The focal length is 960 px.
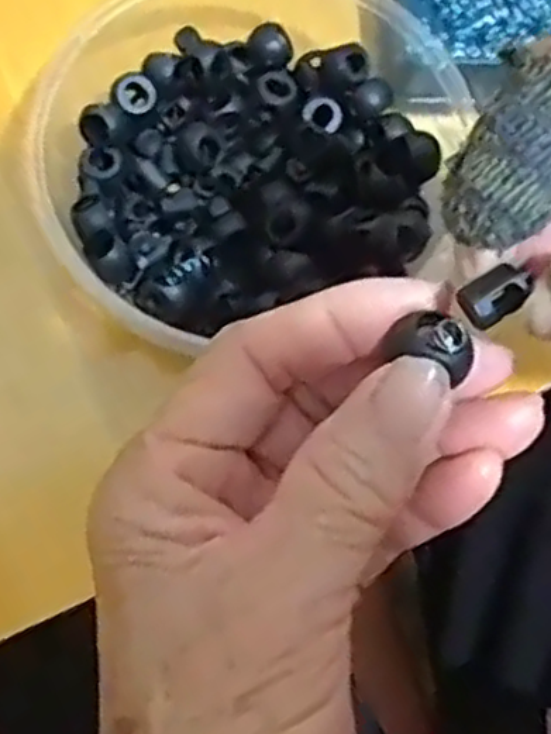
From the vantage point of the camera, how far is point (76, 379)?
33.0cm

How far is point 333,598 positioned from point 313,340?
0.054m

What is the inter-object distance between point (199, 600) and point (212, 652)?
0.037 feet

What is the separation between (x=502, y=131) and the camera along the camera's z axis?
17.7 cm

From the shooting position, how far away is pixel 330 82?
332 millimetres

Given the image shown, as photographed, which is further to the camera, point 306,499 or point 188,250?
point 188,250

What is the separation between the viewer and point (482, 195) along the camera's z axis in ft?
0.587

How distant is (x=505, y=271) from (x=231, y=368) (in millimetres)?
61

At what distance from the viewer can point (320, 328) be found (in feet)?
0.681

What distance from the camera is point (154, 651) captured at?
0.188 m

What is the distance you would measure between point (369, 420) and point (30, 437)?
16.2 cm

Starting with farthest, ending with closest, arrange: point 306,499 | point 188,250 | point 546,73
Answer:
point 188,250
point 306,499
point 546,73

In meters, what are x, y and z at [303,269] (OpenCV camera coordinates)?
(0.009, -0.031, 0.303)

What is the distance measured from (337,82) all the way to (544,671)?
0.261 metres

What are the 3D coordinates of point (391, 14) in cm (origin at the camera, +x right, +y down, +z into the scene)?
(4.0, -12.1, 32.0)

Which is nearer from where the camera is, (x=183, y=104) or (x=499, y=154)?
(x=499, y=154)

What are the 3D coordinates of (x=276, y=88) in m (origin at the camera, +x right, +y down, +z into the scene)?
(0.001, -0.100, 0.335)

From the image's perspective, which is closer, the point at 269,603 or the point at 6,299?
the point at 269,603

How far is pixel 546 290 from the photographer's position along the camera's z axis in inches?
7.54

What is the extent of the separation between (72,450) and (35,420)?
0.058ft

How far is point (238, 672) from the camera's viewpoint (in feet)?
0.594

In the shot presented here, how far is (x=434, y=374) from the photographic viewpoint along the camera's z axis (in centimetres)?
19.9

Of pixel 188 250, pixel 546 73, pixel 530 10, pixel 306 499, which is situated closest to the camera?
pixel 546 73
